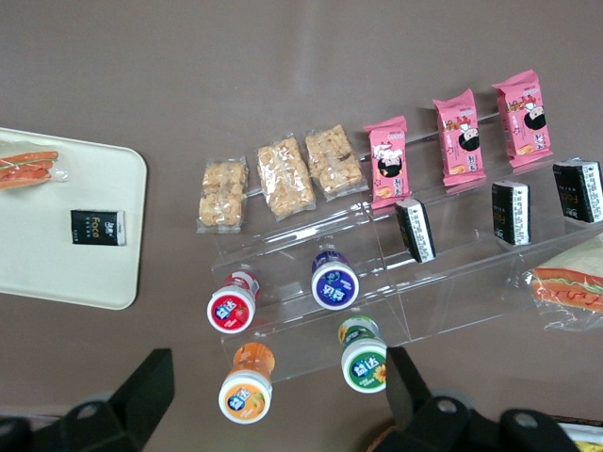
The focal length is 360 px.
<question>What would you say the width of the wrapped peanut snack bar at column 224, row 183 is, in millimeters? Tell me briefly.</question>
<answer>63 mm wide.</answer>
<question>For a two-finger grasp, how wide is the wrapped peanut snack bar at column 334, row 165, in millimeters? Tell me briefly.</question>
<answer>roughly 71 mm</answer>
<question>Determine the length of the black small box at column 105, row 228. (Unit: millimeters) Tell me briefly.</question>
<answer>It's about 77 mm long.</answer>
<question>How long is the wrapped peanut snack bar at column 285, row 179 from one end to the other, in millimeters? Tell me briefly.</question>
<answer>Somewhere around 108 mm.</answer>
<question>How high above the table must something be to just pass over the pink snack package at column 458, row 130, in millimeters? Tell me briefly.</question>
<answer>It reaches 68 mm.</answer>
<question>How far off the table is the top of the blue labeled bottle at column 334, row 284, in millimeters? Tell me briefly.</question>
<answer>Its top is 169 mm up.</answer>
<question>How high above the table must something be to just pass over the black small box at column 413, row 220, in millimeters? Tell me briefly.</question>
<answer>It reaches 143 mm.</answer>
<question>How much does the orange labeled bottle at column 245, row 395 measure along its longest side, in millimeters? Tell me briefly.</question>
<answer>92 mm.</answer>
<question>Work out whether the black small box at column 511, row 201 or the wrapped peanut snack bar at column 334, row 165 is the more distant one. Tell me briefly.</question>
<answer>It's the wrapped peanut snack bar.</answer>
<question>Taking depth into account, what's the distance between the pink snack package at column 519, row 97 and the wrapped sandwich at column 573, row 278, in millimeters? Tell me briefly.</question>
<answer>Around 250 mm.</answer>
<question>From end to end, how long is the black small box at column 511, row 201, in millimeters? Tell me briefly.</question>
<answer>About 75 mm, I think.</answer>
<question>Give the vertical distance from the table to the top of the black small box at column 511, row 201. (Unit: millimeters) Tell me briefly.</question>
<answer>It reaches 145 mm.</answer>
